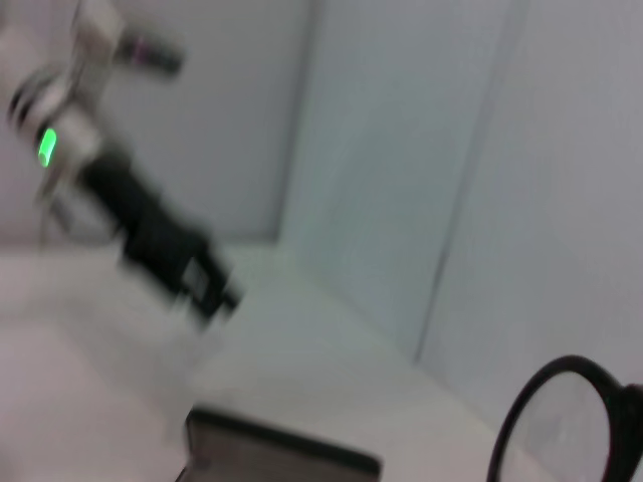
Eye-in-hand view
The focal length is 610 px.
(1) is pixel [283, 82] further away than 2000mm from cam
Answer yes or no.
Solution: no
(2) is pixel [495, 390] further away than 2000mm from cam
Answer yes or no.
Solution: no
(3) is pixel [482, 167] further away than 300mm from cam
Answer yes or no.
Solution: yes
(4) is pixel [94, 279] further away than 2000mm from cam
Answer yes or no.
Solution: no
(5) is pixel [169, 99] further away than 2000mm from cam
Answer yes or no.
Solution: no
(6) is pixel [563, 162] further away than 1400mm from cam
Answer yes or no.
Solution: no
